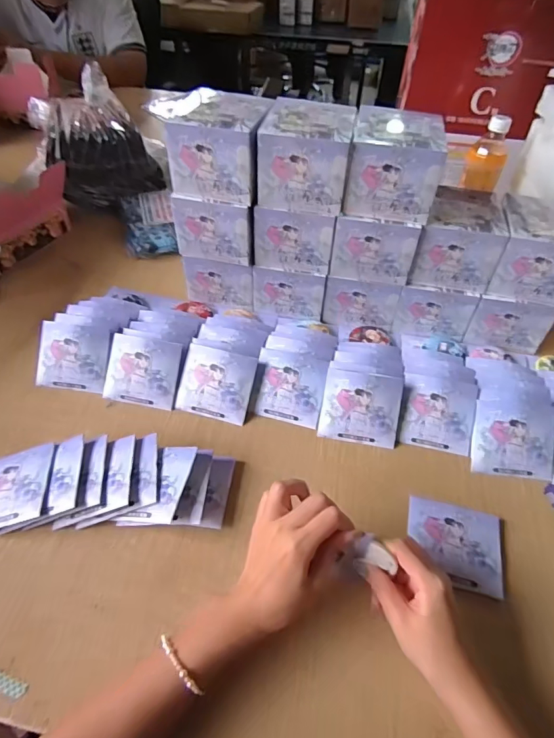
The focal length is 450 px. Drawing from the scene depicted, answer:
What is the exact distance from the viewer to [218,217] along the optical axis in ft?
1.92

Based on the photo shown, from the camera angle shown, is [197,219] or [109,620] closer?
[109,620]

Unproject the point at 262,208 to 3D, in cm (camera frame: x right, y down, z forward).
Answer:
(-1.8, -20.5, 57.1)

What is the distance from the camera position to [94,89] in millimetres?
837

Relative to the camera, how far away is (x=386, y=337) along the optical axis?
0.66 meters

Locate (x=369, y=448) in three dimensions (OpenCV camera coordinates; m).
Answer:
(0.112, 0.097, 0.542)

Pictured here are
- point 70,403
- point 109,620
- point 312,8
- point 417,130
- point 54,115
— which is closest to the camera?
point 109,620

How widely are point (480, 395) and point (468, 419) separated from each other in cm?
3.4

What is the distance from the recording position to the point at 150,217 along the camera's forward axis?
808 millimetres

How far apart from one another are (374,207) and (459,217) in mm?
111

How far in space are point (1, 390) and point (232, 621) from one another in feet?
1.41

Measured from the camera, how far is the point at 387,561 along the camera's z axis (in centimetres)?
38.7

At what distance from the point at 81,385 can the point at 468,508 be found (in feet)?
1.63

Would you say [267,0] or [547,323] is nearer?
[547,323]

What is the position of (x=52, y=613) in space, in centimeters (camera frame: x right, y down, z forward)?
(-20.7, 22.6, 41.2)

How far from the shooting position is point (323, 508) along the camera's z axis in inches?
14.65

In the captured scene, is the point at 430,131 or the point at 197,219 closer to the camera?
the point at 430,131

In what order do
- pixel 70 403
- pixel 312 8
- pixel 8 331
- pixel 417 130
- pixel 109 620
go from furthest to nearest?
pixel 312 8
pixel 8 331
pixel 70 403
pixel 417 130
pixel 109 620

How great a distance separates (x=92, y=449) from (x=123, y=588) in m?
0.15

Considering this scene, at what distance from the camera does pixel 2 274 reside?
0.72 metres

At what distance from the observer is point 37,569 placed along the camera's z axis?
1.448 feet

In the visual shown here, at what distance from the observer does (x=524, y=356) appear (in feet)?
2.14

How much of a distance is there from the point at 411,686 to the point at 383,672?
0.03 meters
